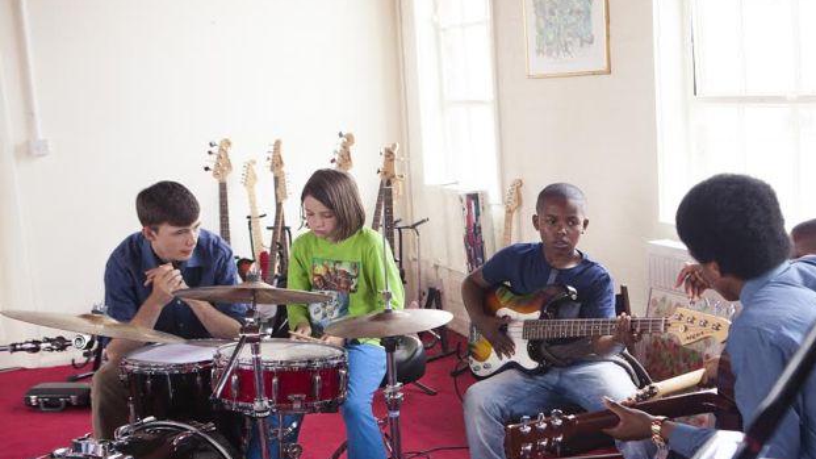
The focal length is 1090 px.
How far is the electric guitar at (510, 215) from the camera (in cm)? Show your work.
Endpoints: (517, 178), (508, 245)
Actual span: about 35.6 cm
Span in pixels = sqrt((517 - 508)^2 + (245 - 178)^2) = 68 px
Distance = focal length * actual span / span in pixels = 1090 * 35.6 / 68 = 570.6 cm
